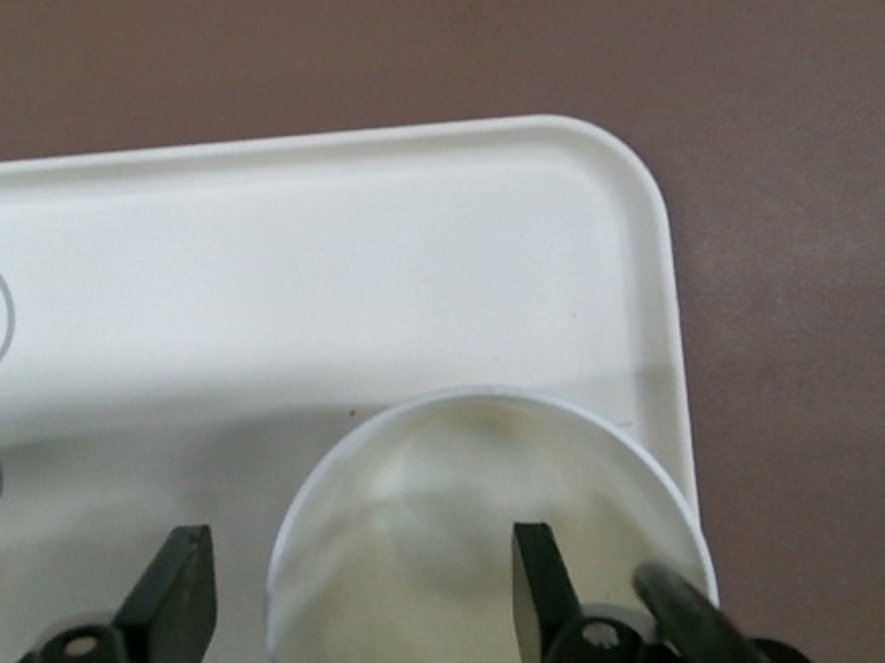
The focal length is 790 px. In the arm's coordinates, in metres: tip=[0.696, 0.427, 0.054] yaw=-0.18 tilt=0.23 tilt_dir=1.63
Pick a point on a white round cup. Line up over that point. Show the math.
White round cup: at (391, 623)
Spot straight below the gripper: (376, 520)
Gap right in the image: about 0.004 m
Gap up in the image: about -0.024 m
Image right, in the arm's axes = (cos(yaw), sin(yaw)) = (cos(-0.18), sin(-0.18)) = (0.984, -0.179)
Image up, in the arm's axes = (-sin(yaw), cos(yaw)) = (0.179, 0.984)
Move = gap right * image right + gap up * image up = 0.004 * (0.984, -0.179) + (-0.024) * (0.179, 0.984) = (0.000, -0.024) m
Goal = tip + move = (0.696, 0.427) + (0.000, -0.024) = (0.696, 0.403) m
Length of the move = sqrt(0.000^2 + (-0.024)^2) = 0.024 m
Lined up before moving (within 0.02 m)? 0.024 >= 0.02, so no
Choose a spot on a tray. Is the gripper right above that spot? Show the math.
Tray: at (137, 338)
Spot straight below the gripper: (376, 520)
Gap right in the image: about -0.069 m
Gap up in the image: about 0.047 m
Image right, in the arm's axes = (cos(yaw), sin(yaw)) = (cos(-0.18), sin(-0.18)) = (0.984, -0.179)
Image up, in the arm's axes = (-sin(yaw), cos(yaw)) = (0.179, 0.984)
Move = gap right * image right + gap up * image up = -0.069 * (0.984, -0.179) + 0.047 * (0.179, 0.984) = (-0.059, 0.059) m
Goal = tip + move = (0.696, 0.427) + (-0.059, 0.059) = (0.637, 0.486) m
Length of the move = sqrt((-0.059)^2 + 0.059^2) = 0.083 m
Lined up (within 0.02 m)? 0.083 >= 0.02, so no
